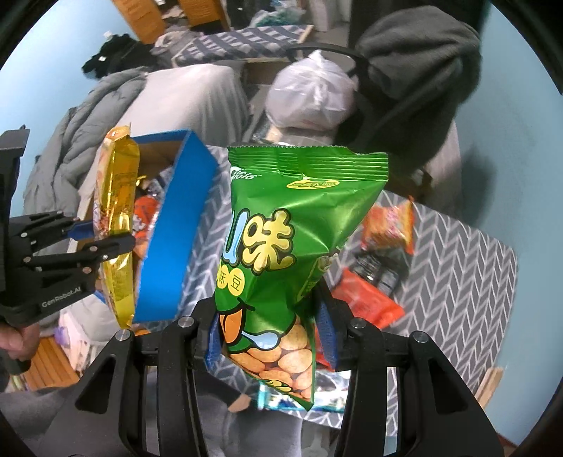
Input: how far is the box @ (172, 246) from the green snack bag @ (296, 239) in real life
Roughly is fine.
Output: ~28 centimeters
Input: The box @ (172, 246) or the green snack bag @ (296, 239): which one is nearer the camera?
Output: the green snack bag
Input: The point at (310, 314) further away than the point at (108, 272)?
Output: no
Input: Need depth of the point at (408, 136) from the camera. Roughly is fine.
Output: ~41 centimeters
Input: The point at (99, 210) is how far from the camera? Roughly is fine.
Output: ~14 centimeters
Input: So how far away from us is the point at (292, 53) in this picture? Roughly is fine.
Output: ~63 centimeters
